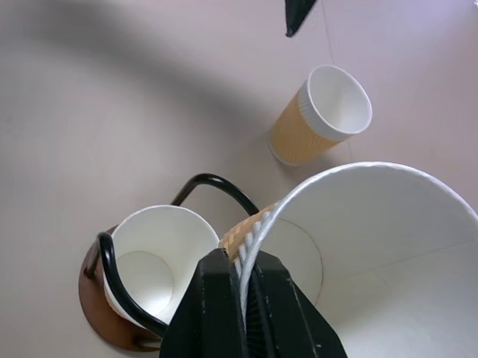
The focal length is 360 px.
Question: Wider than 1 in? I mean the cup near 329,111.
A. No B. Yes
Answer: B

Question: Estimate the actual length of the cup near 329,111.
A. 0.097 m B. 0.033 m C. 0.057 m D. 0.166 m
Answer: A

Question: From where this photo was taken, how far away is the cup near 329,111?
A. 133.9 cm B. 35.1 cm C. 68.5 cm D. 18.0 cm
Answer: B

